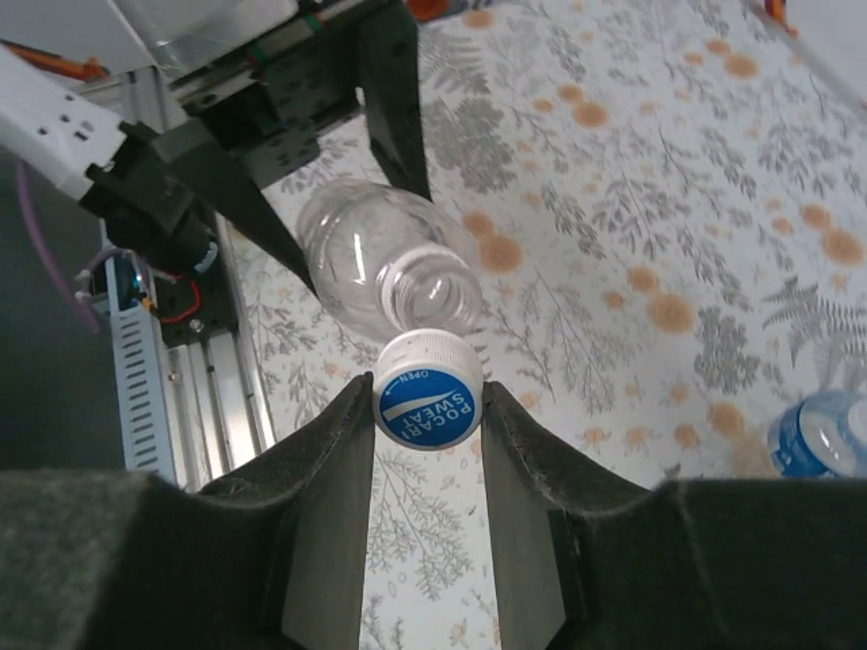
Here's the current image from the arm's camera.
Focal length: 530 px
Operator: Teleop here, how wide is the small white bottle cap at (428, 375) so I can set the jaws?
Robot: I'd estimate 2.7 cm.
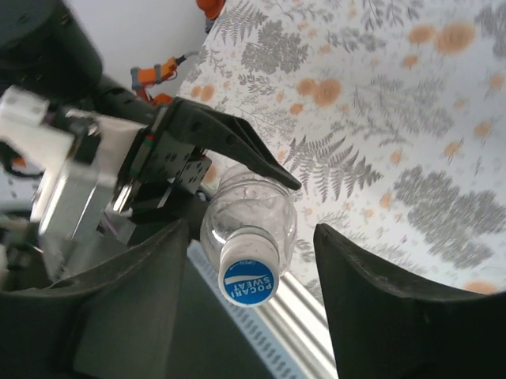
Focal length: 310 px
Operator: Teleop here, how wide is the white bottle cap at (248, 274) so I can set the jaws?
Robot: I'd estimate 2.8 cm.
